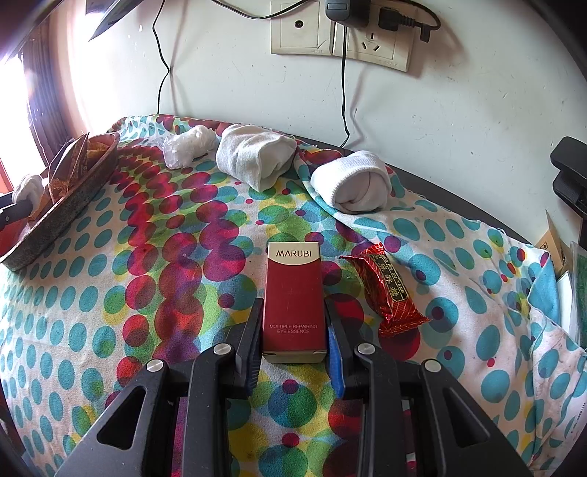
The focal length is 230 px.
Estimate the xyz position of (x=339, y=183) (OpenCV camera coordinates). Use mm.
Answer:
(32, -44, 147)

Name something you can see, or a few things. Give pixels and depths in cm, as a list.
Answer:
- crumpled plastic wad [189,145]: 21.8 cm
- dotted cloth [110,294]: 12.7 cm
- red Marubi eye-essence box [294,297]: 10.2 cm

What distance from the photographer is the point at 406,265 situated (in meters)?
0.14

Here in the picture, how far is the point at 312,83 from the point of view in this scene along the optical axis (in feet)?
0.73

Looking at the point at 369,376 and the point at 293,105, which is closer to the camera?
the point at 369,376

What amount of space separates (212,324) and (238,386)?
0.204 ft

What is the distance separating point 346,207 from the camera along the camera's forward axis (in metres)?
0.16

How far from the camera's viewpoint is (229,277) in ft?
0.46

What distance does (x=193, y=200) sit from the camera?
19.1cm

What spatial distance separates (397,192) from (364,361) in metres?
0.18

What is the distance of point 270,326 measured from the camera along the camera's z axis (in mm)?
95

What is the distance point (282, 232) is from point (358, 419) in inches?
5.20

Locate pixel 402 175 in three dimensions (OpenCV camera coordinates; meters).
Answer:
(0.129, -0.086, 0.233)

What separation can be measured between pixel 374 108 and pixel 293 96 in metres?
0.11

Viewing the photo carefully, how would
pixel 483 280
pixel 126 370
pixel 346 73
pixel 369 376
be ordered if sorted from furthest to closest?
pixel 346 73, pixel 483 280, pixel 126 370, pixel 369 376

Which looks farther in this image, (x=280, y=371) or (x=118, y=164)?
(x=118, y=164)

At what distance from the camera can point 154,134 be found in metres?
0.31

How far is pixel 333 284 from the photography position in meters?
0.14
